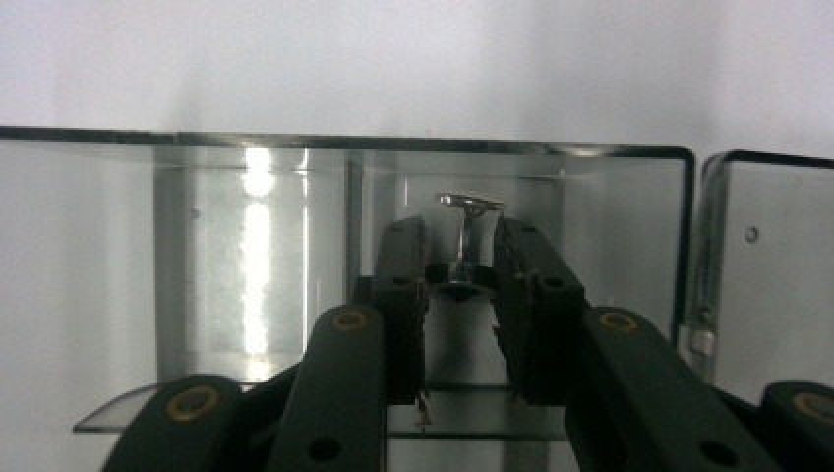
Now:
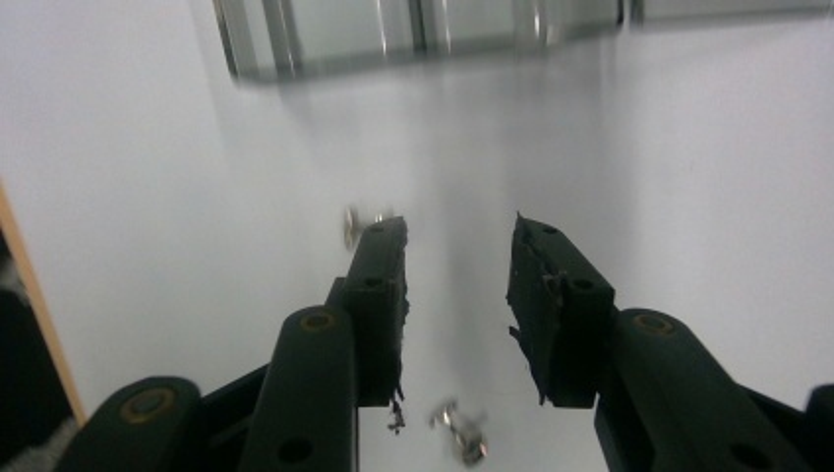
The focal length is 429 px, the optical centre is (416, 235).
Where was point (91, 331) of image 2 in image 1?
out of view
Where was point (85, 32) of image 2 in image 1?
out of view
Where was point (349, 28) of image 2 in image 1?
out of view
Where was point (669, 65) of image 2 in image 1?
out of view
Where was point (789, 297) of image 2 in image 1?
out of view
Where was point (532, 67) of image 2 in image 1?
out of view
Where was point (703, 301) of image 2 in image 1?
out of view
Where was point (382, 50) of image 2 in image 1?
out of view
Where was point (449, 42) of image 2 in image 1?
out of view
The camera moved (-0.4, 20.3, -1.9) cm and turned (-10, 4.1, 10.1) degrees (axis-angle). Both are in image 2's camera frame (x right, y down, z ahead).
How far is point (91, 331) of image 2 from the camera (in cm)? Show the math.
Same point in image 1: out of view, so can't triangulate
Depth: about 18.6 cm
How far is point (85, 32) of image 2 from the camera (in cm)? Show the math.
Same point in image 1: out of view, so can't triangulate
Depth: about 15.7 cm
